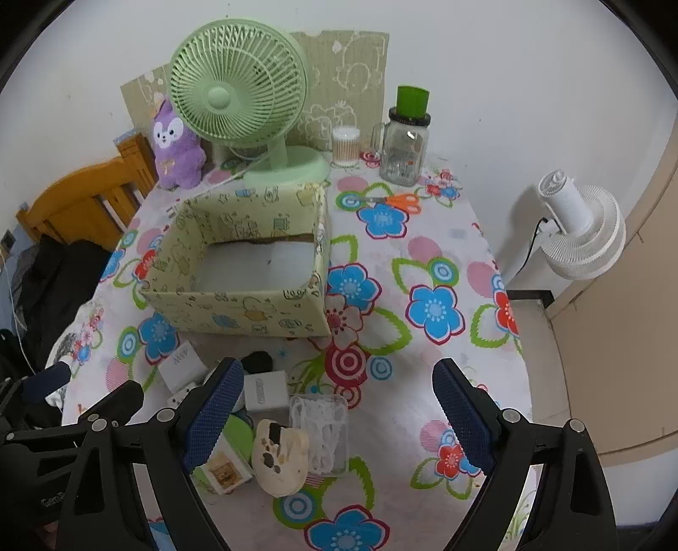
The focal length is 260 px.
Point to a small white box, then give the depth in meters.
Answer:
(265, 390), 0.243 meters

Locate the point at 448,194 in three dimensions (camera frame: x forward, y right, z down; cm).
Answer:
(44.3, 21.4, -18.3)

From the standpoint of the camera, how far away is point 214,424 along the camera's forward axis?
8.0 cm

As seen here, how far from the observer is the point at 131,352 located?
28.2 cm

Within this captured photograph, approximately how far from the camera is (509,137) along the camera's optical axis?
0.450 m

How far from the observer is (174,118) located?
365mm

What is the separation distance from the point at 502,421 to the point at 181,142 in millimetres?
600

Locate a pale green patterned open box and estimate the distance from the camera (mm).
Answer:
[237,304], 223 mm

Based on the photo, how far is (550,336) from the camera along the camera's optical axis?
1.024 meters

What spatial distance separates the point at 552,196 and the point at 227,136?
0.656 meters

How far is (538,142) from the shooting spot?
437 mm

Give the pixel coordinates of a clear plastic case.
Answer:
(322, 427)

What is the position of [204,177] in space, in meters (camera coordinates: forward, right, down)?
(0.493, -0.297, -0.253)

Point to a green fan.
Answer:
(237, 96)

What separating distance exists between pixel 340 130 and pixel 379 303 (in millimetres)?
349

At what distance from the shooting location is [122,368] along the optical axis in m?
0.267

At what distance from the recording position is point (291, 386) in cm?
26.9

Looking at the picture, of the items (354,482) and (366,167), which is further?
(366,167)

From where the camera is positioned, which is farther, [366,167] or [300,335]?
[366,167]

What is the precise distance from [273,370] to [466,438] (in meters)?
0.237

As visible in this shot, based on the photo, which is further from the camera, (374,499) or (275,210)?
(275,210)

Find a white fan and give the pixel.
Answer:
(581, 228)
